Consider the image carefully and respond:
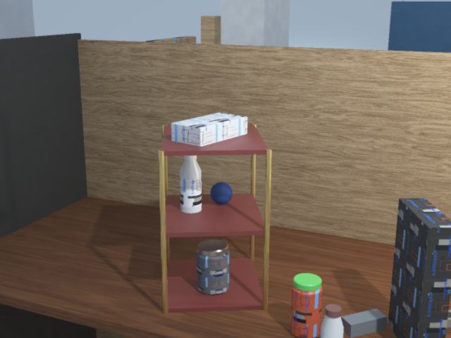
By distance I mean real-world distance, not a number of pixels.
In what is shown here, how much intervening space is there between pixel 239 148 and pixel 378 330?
499 millimetres

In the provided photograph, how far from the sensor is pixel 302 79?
173.4 cm

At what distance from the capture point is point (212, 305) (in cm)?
137.9

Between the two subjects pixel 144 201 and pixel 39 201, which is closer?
pixel 39 201

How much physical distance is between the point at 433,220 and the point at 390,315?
0.293 meters

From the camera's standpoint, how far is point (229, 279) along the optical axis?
1448mm

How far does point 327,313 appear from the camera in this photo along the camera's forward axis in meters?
1.118

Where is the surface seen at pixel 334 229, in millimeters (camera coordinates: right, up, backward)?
(332, -186, -1813)

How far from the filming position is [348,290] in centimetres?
147.4

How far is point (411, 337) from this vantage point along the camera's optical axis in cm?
117.7

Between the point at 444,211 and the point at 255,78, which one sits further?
the point at 255,78

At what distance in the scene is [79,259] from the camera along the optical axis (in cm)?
164.4

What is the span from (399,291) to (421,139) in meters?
0.548

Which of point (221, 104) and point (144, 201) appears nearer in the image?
point (221, 104)

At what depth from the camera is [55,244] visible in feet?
5.714

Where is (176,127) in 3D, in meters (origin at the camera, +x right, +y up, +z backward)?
(-0.110, 0.092, -1.331)

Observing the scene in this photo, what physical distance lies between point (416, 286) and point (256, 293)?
16.51 inches
